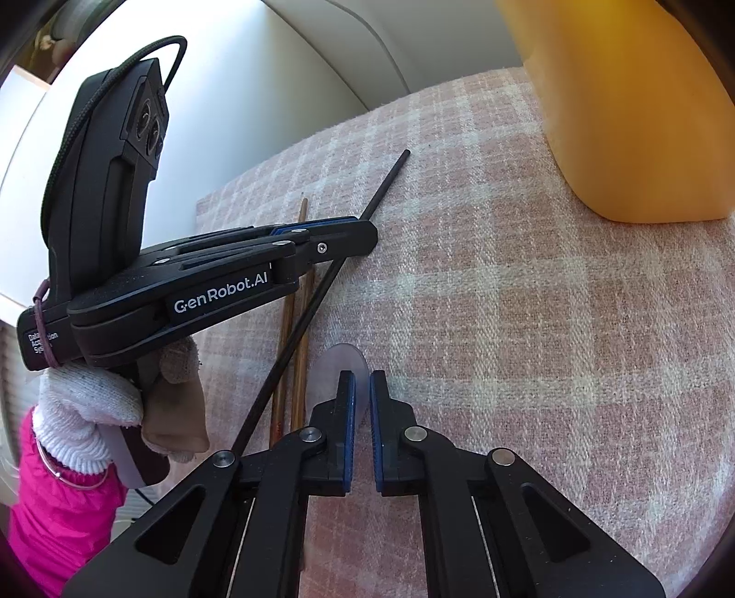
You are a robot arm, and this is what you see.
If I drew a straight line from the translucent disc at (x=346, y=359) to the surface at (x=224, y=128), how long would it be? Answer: Somewhere around 16.0 in.
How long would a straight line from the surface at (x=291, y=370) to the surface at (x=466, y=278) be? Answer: approx 4.2 in
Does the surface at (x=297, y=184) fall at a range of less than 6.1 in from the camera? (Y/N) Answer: N
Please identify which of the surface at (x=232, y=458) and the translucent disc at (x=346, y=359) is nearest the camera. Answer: The surface at (x=232, y=458), it seems.
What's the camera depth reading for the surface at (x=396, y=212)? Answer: Somewhere near 6.0 in.
